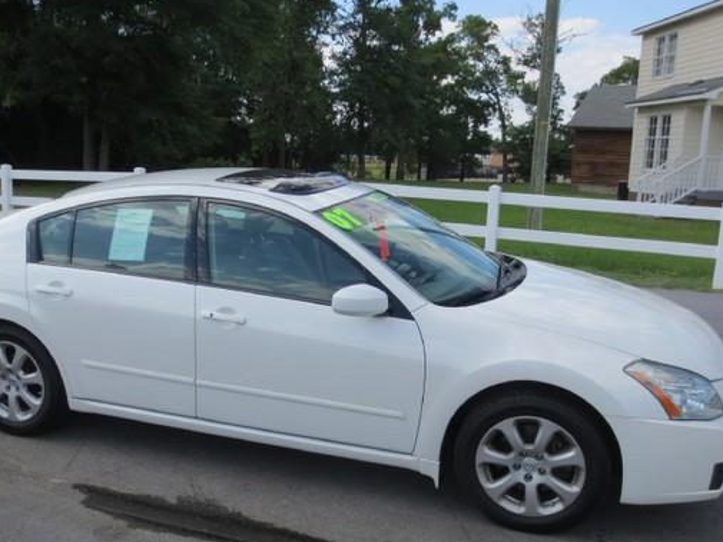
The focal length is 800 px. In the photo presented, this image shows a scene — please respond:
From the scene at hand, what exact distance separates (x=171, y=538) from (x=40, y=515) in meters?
0.68

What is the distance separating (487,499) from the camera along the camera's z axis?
12.3 feet

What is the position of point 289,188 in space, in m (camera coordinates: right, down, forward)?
(-0.40, -0.47, 4.47)

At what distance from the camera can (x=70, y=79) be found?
2643 cm

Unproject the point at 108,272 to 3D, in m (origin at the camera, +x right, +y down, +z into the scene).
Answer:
(-1.40, 0.01, 4.37)

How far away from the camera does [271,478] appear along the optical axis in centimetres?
421

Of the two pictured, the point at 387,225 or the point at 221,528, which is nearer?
the point at 221,528

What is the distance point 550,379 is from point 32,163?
120 ft

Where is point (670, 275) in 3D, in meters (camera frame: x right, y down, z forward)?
(4.26, 0.06, 11.18)

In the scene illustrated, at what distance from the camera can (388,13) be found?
5196cm

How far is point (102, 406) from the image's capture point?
442cm

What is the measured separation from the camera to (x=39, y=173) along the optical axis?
47.2 feet

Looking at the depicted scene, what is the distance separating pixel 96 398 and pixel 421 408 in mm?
1894

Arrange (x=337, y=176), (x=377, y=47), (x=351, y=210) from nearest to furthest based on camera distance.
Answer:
(x=351, y=210) < (x=337, y=176) < (x=377, y=47)

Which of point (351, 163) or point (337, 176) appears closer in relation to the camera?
point (337, 176)

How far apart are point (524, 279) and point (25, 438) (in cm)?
305

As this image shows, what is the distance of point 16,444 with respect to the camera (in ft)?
14.9

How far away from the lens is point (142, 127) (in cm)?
3145

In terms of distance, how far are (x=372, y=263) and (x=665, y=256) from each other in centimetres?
1050

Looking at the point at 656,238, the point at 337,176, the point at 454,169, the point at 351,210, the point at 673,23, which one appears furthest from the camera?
the point at 454,169

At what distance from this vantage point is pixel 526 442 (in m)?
3.68

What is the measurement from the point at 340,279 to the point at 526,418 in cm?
111

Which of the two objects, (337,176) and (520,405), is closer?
(520,405)
